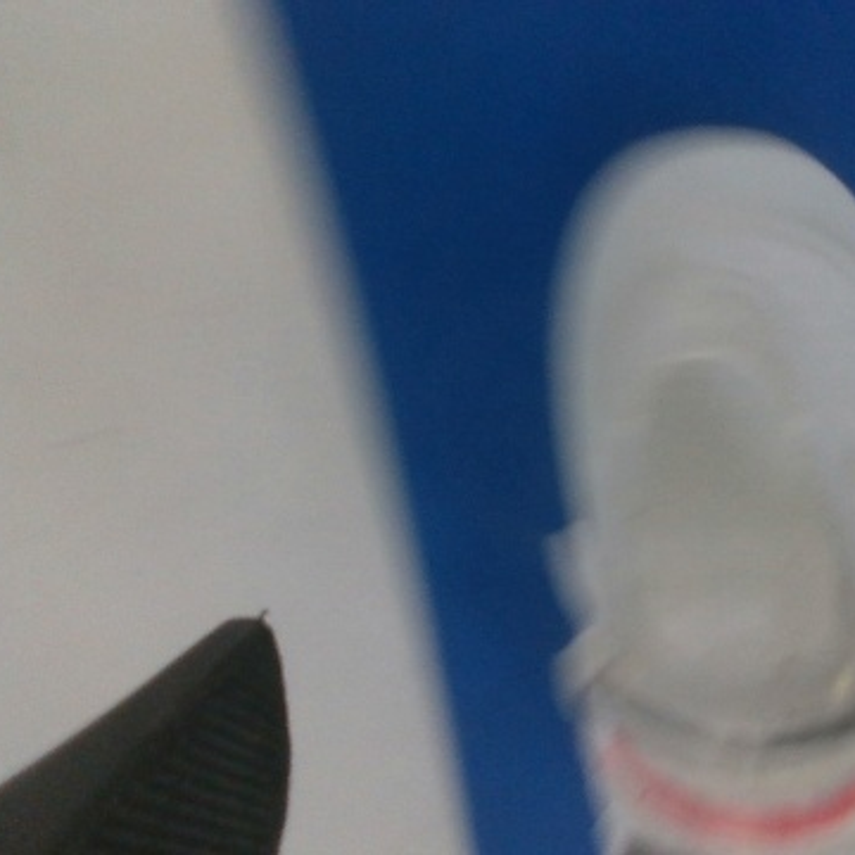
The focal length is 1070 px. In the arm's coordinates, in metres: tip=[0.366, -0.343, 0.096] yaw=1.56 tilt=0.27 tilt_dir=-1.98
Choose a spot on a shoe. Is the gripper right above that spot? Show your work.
Shoe: at (737, 592)
Spot straight below the gripper: (707, 473)
Offset right in the picture: about 0.004 m
Offset up in the picture: about -0.023 m
Picture right, in the arm's axes = (cos(yaw), sin(yaw)) = (cos(1.56), sin(1.56)) = (0.011, 1.000)
Picture up, in the arm's axes = (-sin(yaw), cos(yaw)) = (-1.000, 0.011)
Move = offset right * picture right + offset up * picture up = 0.004 * (0.011, 1.000) + (-0.023) * (-1.000, 0.011) = (0.023, 0.004) m
New position = tip + move = (0.366, -0.343) + (0.023, 0.004) = (0.389, -0.339) m
Distance to move = sqrt(0.023^2 + 0.004^2) = 0.023 m
Lined up (within 0.02 m)? 0.023 >= 0.02, so no
